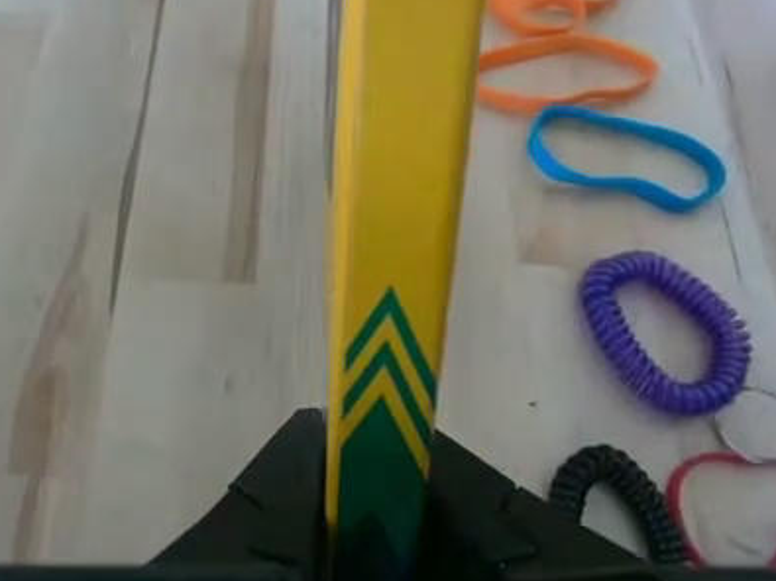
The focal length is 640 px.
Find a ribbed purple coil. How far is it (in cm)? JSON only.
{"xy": [680, 399], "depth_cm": 19.0}
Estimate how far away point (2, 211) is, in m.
0.210
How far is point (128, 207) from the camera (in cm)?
21.3
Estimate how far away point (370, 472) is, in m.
0.067
